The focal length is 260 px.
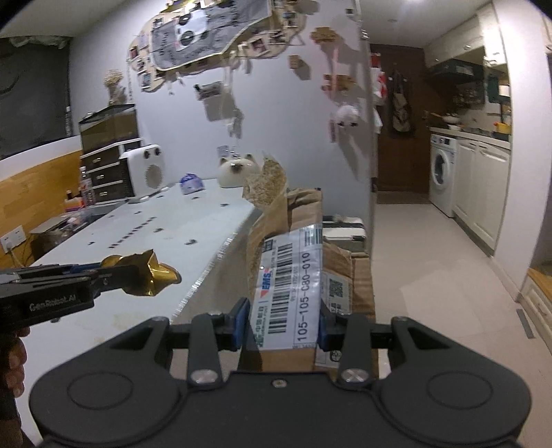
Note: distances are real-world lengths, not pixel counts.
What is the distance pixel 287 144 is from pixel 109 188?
0.930 meters

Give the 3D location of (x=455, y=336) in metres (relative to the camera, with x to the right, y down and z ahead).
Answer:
(0.896, 0.502, 1.041)

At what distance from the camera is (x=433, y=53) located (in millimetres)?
1975

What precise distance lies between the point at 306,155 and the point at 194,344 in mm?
1111

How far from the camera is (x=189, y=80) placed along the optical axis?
1.016 metres

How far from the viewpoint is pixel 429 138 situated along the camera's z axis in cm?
268.7

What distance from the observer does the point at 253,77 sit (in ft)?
3.199

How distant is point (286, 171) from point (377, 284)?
0.925 m

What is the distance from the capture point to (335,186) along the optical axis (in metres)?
1.135

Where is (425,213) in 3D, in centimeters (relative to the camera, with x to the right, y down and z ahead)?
(156.5, -28.5, 249.6)

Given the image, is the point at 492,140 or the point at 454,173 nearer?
the point at 492,140

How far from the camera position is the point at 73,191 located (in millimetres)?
1210

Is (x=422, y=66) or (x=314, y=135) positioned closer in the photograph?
(x=314, y=135)

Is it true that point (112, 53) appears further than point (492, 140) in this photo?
No

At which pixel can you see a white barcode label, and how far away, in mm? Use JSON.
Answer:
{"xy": [293, 275], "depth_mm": 124}

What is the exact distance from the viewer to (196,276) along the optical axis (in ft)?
1.436

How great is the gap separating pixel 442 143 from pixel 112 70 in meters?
2.935

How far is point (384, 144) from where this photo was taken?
2869 millimetres
